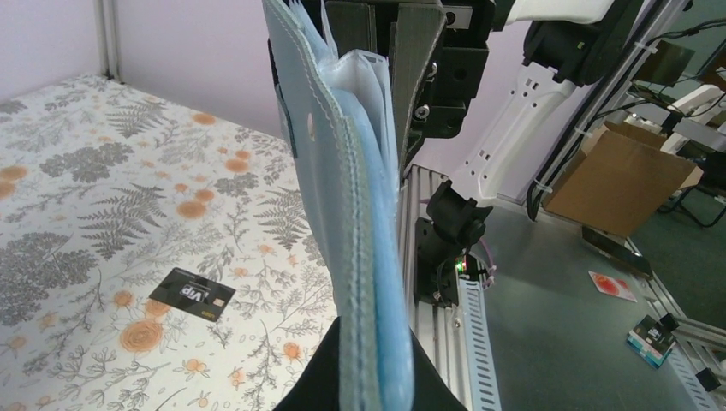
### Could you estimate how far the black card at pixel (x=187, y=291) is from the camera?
Maybe 45.6 centimeters.

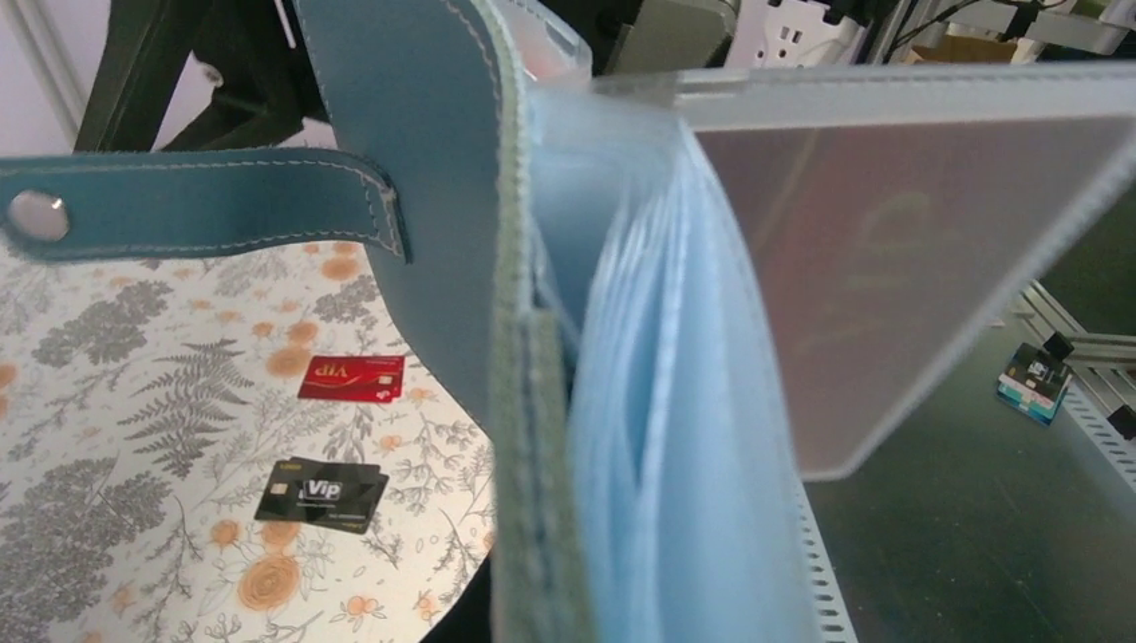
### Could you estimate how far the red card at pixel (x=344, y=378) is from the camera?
Maybe 55.0 centimeters.

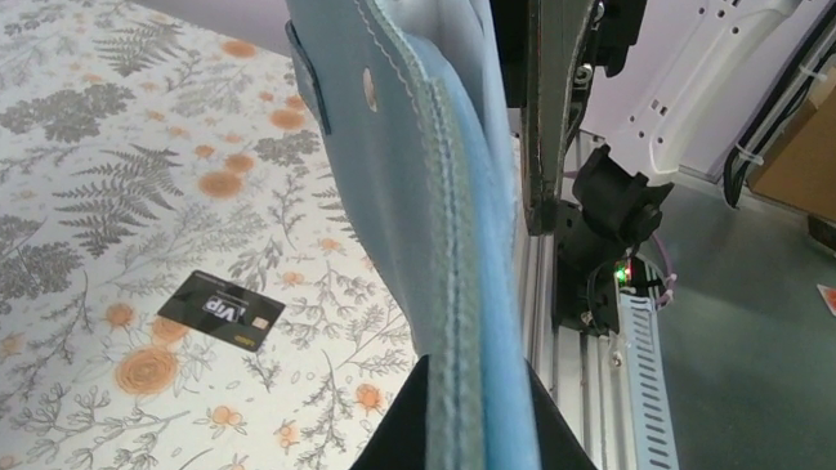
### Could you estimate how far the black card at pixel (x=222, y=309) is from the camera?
Maybe 46.0 centimeters.

